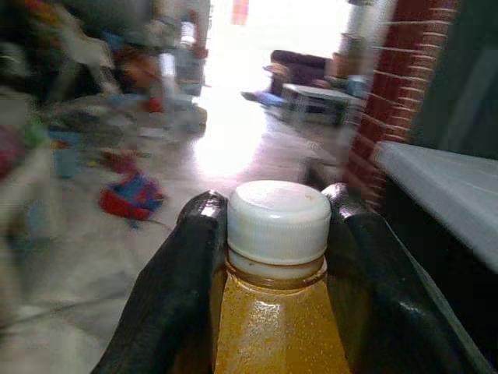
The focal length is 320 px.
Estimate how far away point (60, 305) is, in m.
0.978
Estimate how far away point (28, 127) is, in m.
0.971
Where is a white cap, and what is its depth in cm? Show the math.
Position in the image: (278, 220)
Opposite edges: (228, 223), (328, 223)
Apparent size = 328 − 228 = 100 px
Actual size ≈ 2.6 cm
Depth = focal length × actual size / apparent size = 320 × 2.6 / 100 = 8.3 cm
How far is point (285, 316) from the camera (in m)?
0.085
